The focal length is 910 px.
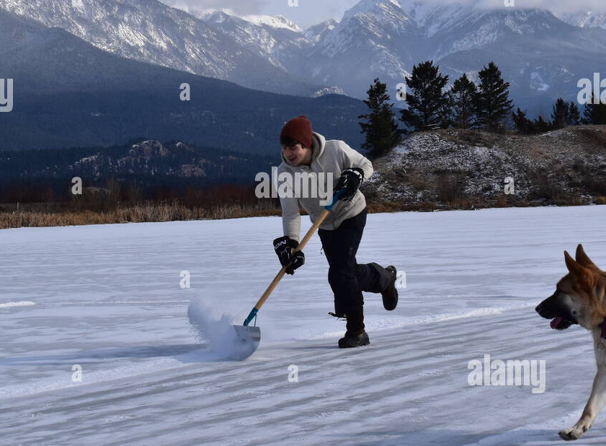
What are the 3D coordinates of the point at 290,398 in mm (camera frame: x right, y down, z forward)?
(-81, 1093, 5702)

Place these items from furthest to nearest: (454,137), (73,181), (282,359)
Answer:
(454,137)
(73,181)
(282,359)

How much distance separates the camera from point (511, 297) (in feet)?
34.7

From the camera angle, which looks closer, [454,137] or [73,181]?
[73,181]

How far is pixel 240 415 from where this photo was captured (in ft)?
17.3

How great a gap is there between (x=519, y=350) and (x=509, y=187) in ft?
178

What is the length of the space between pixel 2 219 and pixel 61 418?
105 ft

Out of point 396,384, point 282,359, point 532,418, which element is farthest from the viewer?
point 282,359

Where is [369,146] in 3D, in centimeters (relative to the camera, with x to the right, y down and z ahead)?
(573, -657, 7873)

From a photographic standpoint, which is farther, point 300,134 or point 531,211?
point 531,211

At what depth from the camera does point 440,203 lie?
54.3 meters

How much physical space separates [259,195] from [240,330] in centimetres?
3823

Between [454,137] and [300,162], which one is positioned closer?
[300,162]

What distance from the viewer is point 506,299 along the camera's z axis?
1040 cm

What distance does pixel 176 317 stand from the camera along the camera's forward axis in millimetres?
9826

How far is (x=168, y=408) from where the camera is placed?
5.55 meters

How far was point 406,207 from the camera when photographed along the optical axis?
53247 mm

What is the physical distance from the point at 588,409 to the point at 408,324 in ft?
15.0

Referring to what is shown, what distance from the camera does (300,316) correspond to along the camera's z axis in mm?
9785

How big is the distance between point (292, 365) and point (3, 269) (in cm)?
1121

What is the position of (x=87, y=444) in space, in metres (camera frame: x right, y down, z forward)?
(-1.12, 1.15, 4.73)

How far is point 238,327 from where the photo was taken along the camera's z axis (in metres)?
7.38

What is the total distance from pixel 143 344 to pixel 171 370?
1.37m
